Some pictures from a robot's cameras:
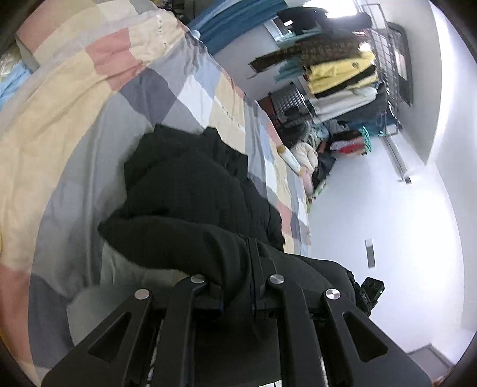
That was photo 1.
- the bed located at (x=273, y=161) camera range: 3.3 feet
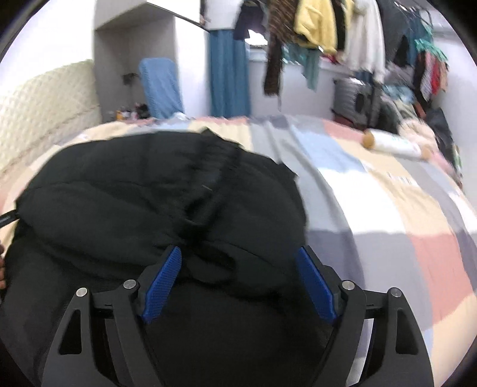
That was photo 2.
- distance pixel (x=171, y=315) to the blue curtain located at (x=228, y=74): 6.5 feet
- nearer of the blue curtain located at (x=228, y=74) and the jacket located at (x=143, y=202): The jacket
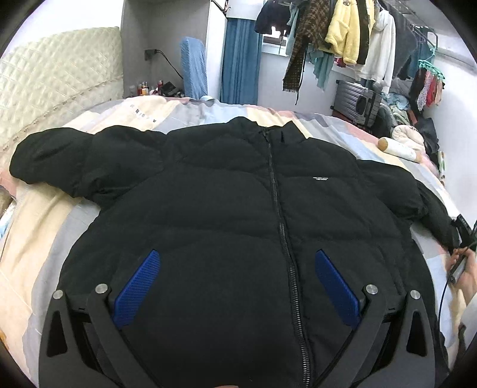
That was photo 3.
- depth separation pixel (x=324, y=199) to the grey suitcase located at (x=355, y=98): 3.6 feet
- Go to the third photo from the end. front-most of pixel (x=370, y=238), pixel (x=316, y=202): Pixel (x=370, y=238)
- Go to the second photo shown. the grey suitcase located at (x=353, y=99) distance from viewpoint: 4.0 feet
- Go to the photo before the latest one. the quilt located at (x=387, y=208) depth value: 0.9 feet
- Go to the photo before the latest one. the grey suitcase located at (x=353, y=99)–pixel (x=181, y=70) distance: 4.8 feet
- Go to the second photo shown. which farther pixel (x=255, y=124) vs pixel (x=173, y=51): Pixel (x=173, y=51)
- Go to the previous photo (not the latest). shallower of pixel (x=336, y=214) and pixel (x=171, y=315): Pixel (x=171, y=315)
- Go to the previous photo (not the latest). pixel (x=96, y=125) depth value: 2.7 feet
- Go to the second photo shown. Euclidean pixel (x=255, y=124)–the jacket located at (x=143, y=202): 1.8 feet
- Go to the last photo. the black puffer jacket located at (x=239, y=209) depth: 0.8 feet
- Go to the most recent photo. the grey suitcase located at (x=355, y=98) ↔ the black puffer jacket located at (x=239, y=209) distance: 6.3 feet
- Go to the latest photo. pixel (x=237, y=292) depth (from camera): 0.5 feet
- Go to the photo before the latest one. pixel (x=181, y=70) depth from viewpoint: 3.3 feet
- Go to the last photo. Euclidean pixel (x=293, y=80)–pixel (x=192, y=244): 4.5 feet
